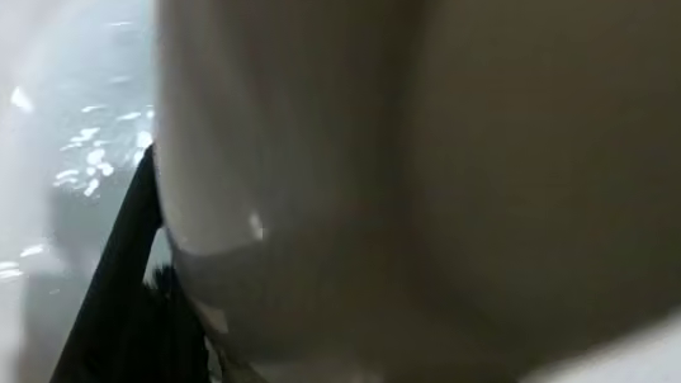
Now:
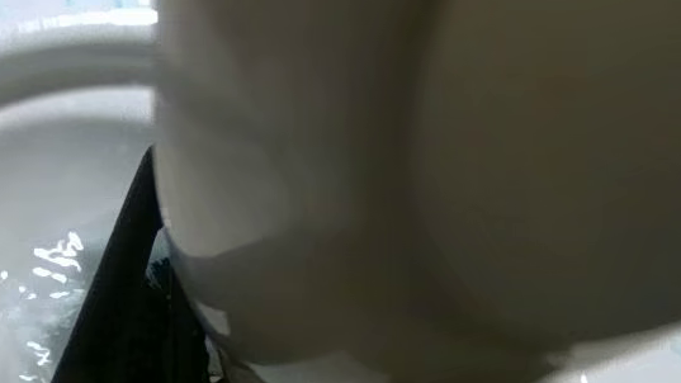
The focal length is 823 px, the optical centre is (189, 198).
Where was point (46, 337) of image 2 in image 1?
[124, 35]
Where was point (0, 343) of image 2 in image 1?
[81, 29]
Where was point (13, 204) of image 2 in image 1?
out of view
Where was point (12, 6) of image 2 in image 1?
out of view
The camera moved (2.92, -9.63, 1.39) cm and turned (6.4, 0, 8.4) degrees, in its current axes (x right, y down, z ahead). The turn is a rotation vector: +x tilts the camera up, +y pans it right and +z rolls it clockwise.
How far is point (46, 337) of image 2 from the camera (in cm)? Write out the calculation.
Same point in image 1: (124, 35)
Lens distortion: small
Corrected for the turn = (124, 35) rotated by (-6.4, 0, -8.4) degrees = (109, 140)
Shift in y = 140 - 337 = -197 px
Pixels from centre = 140 - 198 = -58 px
Depth = (focal length * move down - pixels from centre * move ahead) / shift = (823 * (-9.63) - (-58) * 1.39) / (-197) = (-7925.49 - (-80.62)) / (-197) = -7844.87 / (-197) = 39.8 cm
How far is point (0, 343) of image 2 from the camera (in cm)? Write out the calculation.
Same point in image 1: (81, 29)
Lens distortion: small
Corrected for the turn = (81, 29) rotated by (-6.4, 0, -8.4) degrees = (66, 140)
Shift in y = 140 - 343 = -203 px
Pixels from centre = 140 - 198 = -58 px
Depth = (focal length * move down - pixels from centre * move ahead) / shift = (823 * (-9.63) - (-58) * 1.39) / (-203) = (-7925.49 - (-80.62)) / (-203) = -7844.87 / (-203) = 38.6 cm
